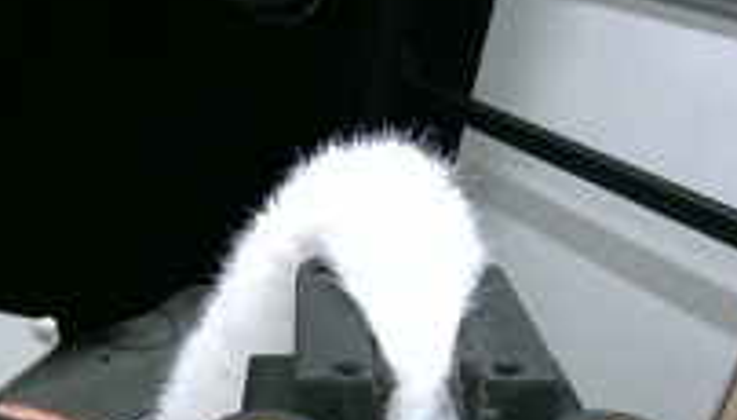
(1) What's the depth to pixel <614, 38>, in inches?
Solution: about 56.5 in
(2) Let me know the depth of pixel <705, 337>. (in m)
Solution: about 1.412 m
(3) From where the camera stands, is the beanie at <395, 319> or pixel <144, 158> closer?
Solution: the beanie at <395, 319>
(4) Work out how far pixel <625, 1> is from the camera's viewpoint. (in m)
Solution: about 1.404 m
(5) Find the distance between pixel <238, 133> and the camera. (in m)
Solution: about 1.615 m
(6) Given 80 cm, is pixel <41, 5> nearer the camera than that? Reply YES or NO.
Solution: NO
